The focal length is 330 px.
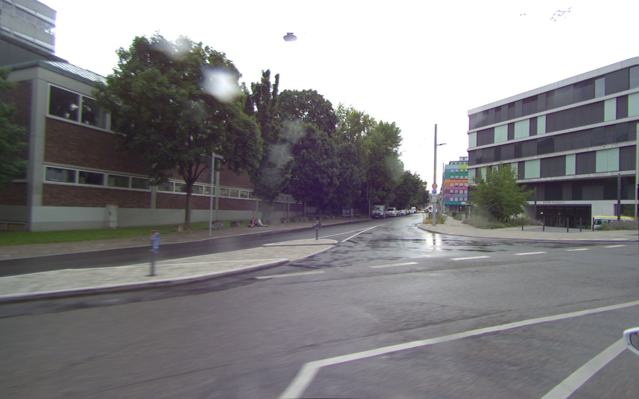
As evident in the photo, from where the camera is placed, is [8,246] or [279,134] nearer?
[8,246]

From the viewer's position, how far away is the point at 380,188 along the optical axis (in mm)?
68580

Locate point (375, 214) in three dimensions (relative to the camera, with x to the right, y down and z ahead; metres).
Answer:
(9.03, 2.06, 55.65)

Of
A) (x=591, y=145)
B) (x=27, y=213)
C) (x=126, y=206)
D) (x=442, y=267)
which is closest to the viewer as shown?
(x=442, y=267)

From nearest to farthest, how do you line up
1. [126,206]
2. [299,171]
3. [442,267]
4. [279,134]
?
[442,267]
[126,206]
[279,134]
[299,171]

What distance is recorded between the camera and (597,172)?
4556 centimetres

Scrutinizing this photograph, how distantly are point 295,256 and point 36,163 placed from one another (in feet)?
50.1

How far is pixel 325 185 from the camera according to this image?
36669mm

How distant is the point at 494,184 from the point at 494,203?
6.64 ft

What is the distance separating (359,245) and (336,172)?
3059 cm

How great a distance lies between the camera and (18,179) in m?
16.5

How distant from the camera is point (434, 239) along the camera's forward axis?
33.3m

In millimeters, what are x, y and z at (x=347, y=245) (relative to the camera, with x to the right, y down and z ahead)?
(1033, 1684, 13294)

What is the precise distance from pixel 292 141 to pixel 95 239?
23363 mm

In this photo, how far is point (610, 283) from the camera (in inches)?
258

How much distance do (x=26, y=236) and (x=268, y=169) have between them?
17349 mm

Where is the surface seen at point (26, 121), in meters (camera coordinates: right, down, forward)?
(-14.77, -3.85, 16.40)

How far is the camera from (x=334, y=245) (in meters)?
12.9

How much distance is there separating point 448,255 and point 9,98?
22199mm

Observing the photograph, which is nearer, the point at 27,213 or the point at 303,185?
the point at 27,213

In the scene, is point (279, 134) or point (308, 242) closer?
point (308, 242)

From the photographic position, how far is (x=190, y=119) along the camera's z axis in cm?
1643

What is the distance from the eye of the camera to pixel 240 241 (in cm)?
1434
